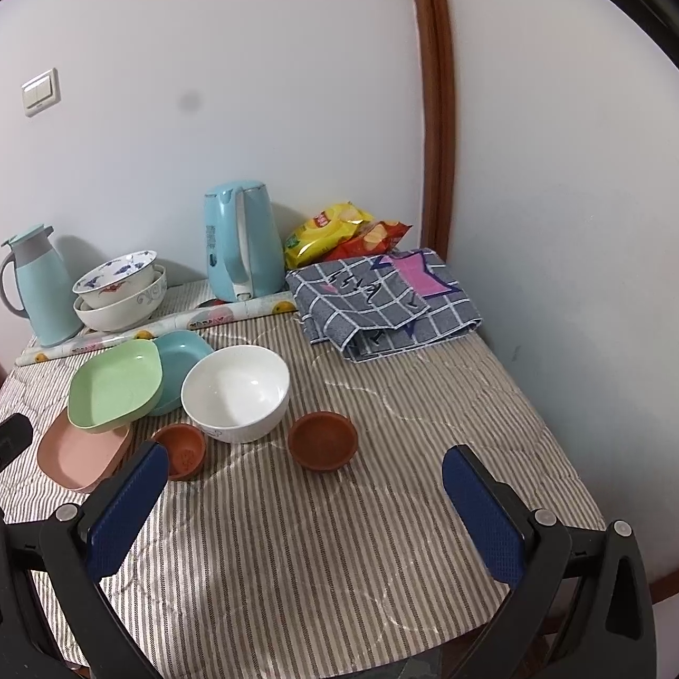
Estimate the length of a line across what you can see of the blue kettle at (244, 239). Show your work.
True size: about 12.6 cm
Edges: (206, 245), (279, 235)
Apparent size = sqrt((279 - 206)^2 + (245 - 235)^2) = 74 px
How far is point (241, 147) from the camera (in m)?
0.53
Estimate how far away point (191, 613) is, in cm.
21.0
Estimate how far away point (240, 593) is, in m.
0.23
